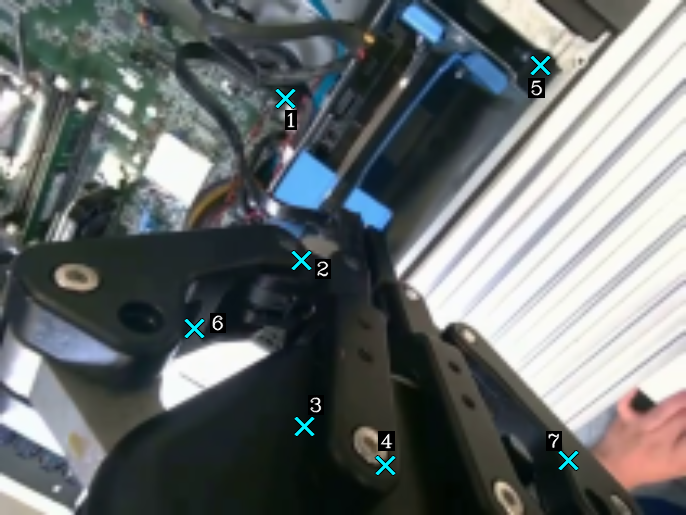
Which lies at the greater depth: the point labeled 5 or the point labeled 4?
The point labeled 5.
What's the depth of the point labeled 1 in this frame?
About 31.1 cm.
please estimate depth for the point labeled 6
About 9.5 cm.
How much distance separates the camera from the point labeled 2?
About 11.2 cm.
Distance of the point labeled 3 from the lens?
About 7.3 cm.
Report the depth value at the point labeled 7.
About 8.4 cm.
